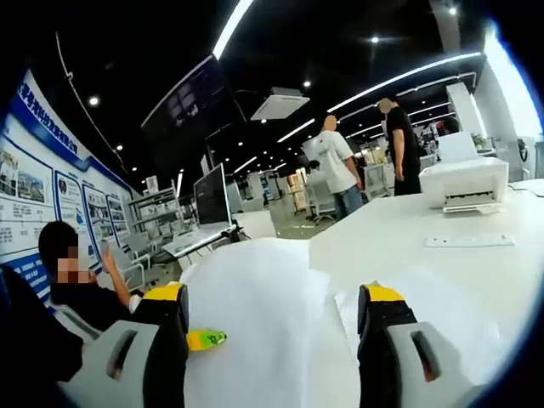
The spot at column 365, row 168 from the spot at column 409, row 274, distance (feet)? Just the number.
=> 8.2
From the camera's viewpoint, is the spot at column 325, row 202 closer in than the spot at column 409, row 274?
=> no
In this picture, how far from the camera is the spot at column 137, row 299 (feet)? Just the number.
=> 0.7
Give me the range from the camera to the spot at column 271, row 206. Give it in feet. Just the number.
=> 17.3
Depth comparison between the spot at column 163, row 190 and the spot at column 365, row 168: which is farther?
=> spot at column 163, row 190
